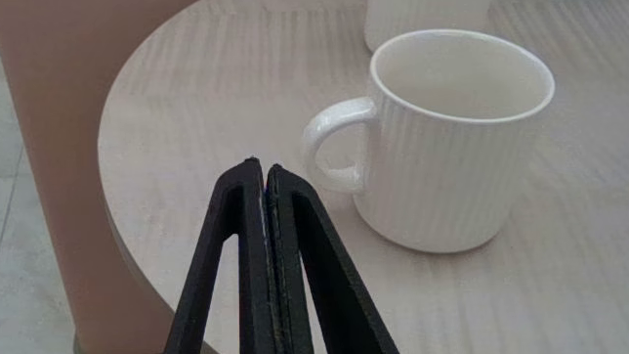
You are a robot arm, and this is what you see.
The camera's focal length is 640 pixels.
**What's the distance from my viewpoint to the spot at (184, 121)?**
~0.440 m.

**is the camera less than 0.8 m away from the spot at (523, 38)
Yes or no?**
Yes.

